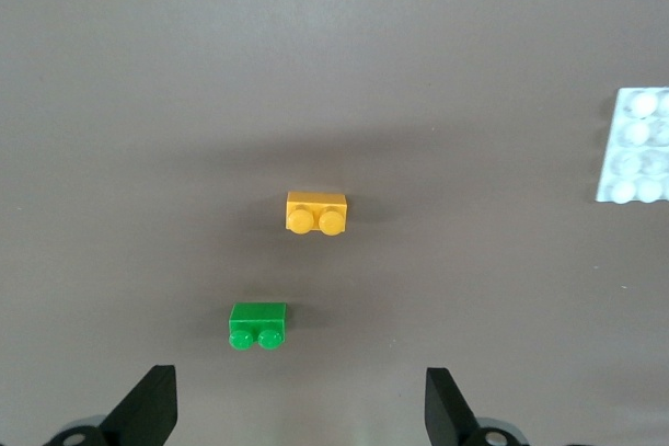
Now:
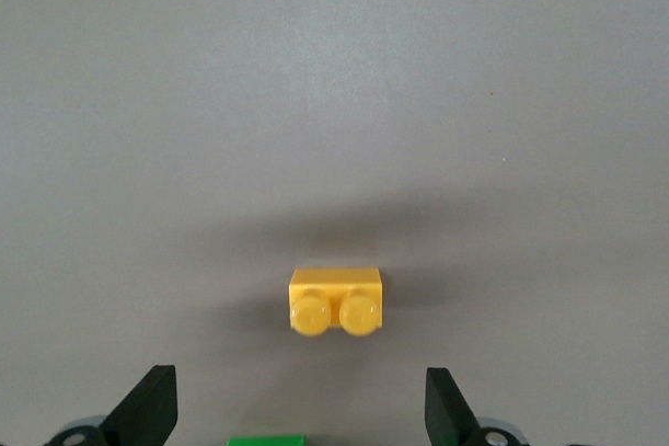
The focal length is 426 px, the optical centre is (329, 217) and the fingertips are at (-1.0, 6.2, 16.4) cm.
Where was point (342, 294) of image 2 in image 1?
[321, 209]
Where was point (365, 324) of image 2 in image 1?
[334, 229]
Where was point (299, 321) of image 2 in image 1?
[293, 225]
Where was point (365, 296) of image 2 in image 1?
[335, 211]
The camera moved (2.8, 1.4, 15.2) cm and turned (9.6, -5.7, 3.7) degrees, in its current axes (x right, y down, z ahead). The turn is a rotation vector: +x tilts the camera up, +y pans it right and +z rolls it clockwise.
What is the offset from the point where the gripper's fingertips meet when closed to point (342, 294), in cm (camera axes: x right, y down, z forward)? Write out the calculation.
Match in image 1: (321, 209)
Lens distortion: small
Corrected for the turn = (321, 209) rotated by (-9.6, 5.7, -3.7) degrees = (365, 280)
Parallax in x = 365 - 342 = 23 px
Pixels from centre = 365 - 329 = 36 px
Depth = (focal length * move right - pixels from centre * move ahead) / parallax = (426 * 2.8 - 36 * 15.2) / 23 = (1192.8 - 547.2) / 23 = 645.6 / 23 = 28.1 cm
Right of the camera = (x - centre x) * depth / focal length = (342 - 329) * 28.1 / 426 = 0.9 cm
Down from the camera = (y - centre y) * depth / focal length = (294 - 217) * 28.1 / 426 = 5.1 cm
Offset = (right, down, depth) - fingertips = (0.9, 5.1, 28.1) - (-1.0, 6.2, 16.4) = (1.9, -1.1, 11.7) cm
If I closed now, would that point be between the fingertips? no
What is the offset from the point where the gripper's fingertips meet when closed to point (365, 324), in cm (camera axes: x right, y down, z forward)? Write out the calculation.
Match in image 1: (334, 229)
Lens distortion: small
Corrected for the turn = (334, 229) rotated by (-9.6, 5.7, -3.7) degrees = (380, 300)
Parallax in y = 300 - 324 = -24 px
Pixels from centre = 300 - 217 = 83 px
Depth = (focal length * move down - pixels from centre * move ahead) / parallax = (426 * 1.4 - 83 * 15.2) / (-24) = (596.4 - 1261.6) / (-24) = -665.2 / (-24) = 27.7 cm
Right of the camera = (x - centre x) * depth / focal length = (365 - 329) * 27.7 / 426 = 2.3 cm
Down from the camera = (y - centre y) * depth / focal length = (324 - 217) * 27.7 / 426 = 7.0 cm
Offset = (right, down, depth) - fingertips = (2.3, 7.0, 27.7) - (-1.0, 6.2, 16.4) = (3.3, 0.8, 11.3) cm
If I closed now, would that point be between the fingertips? no
